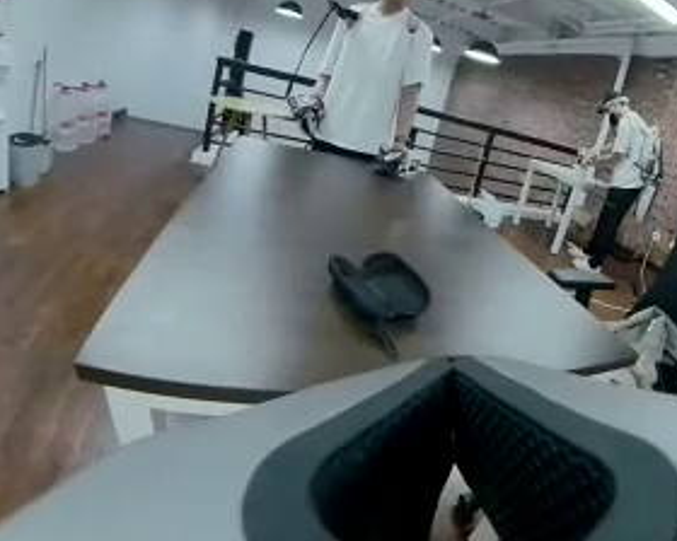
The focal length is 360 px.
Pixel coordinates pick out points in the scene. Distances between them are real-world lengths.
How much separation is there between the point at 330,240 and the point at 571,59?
17.862 ft

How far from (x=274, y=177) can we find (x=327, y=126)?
0.586 metres

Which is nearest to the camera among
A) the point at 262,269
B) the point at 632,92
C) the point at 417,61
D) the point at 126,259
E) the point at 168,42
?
the point at 262,269

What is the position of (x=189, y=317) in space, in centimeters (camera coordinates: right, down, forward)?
(-18.6, 6.3, 48.3)

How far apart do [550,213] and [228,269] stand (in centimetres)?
397.4

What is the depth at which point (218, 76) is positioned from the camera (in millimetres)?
2945

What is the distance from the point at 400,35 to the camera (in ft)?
4.139

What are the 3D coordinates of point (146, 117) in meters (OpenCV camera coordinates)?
(-2.496, -1.744, 4.316)

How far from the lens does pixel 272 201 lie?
873 millimetres

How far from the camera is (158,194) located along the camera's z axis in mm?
2616

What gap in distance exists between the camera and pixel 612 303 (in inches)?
94.20

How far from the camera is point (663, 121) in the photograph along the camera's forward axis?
2.699m

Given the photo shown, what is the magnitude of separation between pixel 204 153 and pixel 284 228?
306.5 centimetres

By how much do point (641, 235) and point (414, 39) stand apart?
3.592 meters

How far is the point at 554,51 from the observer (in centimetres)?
420.0

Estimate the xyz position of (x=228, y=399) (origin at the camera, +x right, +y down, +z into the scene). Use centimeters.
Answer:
(-12.1, 14.1, 41.9)

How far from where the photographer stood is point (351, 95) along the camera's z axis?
55.07 inches

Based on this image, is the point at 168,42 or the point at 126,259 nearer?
the point at 126,259

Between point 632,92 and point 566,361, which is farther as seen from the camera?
point 632,92

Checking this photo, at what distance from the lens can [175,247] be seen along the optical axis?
0.610 m

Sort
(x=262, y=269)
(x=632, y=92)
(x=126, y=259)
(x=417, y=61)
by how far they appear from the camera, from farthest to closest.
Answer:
(x=632, y=92) → (x=126, y=259) → (x=417, y=61) → (x=262, y=269)

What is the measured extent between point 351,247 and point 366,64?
980mm

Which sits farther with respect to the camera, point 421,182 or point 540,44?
point 540,44
